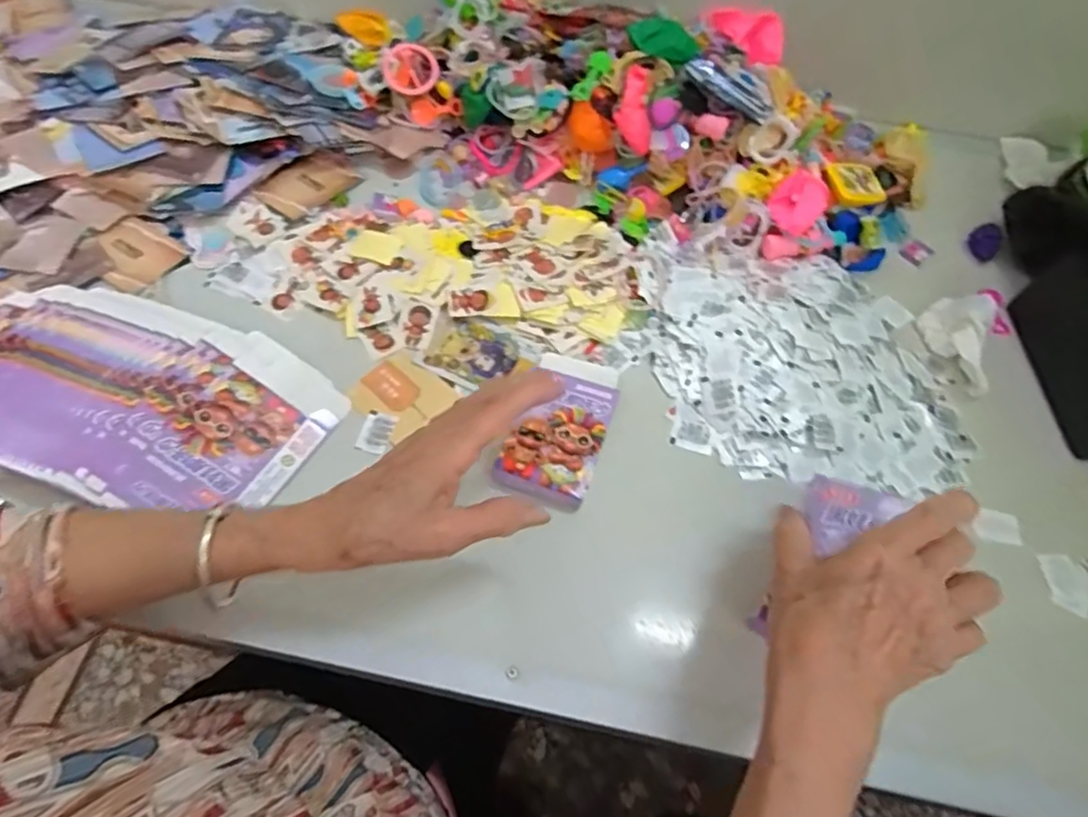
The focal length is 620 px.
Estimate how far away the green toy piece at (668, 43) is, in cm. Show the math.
Opposite edges: (628, 25), (700, 52)
Actual size ~ 6.9 cm
Size in the image = sqrt((700 - 628)**2 + (52 - 25)**2) = 77 px
Depth = focal length * actual size / size in the image = 620 * 6.9 / 77 = 55.6 cm
